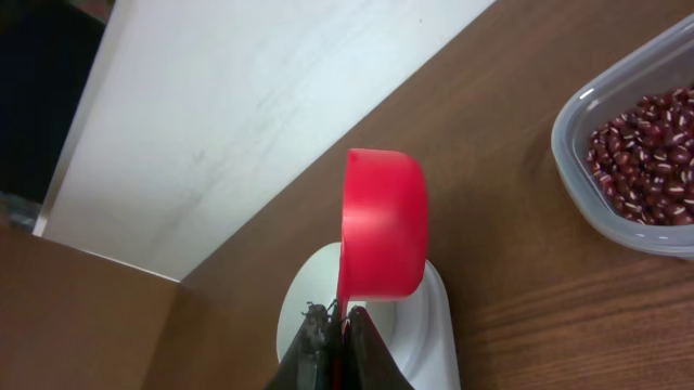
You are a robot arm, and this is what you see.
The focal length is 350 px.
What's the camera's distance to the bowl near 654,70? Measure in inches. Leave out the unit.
7.7

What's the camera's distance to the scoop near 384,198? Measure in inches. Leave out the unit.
3.7

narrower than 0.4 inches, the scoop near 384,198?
No.

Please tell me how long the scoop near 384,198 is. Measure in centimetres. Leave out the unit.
4.3

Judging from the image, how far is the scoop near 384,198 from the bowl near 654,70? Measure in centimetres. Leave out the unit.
20.5

